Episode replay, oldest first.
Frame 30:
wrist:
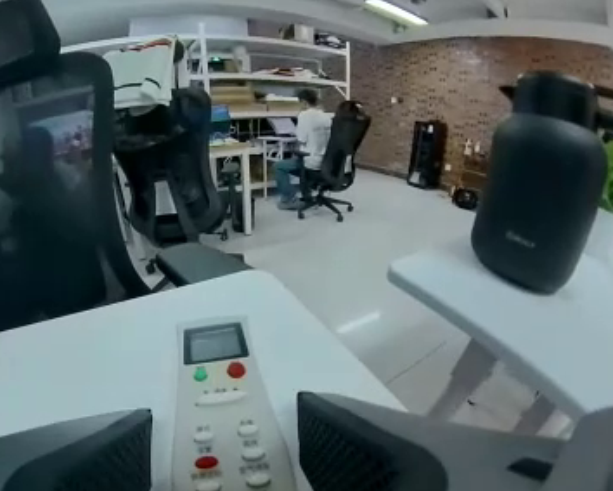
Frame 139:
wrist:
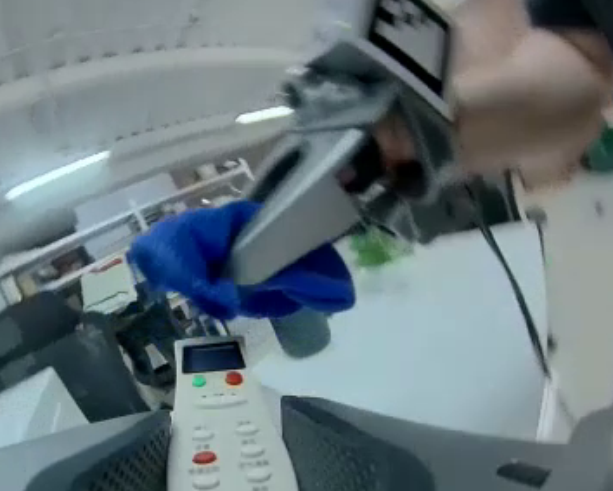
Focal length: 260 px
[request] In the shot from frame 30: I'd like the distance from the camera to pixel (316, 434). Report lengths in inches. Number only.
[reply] 3.0
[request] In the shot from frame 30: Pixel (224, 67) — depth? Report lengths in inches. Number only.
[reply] 99.5
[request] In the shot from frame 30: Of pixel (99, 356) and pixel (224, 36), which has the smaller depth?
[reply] pixel (99, 356)
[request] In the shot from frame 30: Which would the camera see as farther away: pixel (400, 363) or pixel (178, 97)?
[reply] pixel (400, 363)
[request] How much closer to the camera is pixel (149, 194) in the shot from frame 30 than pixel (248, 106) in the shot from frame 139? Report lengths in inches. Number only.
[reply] 128.0
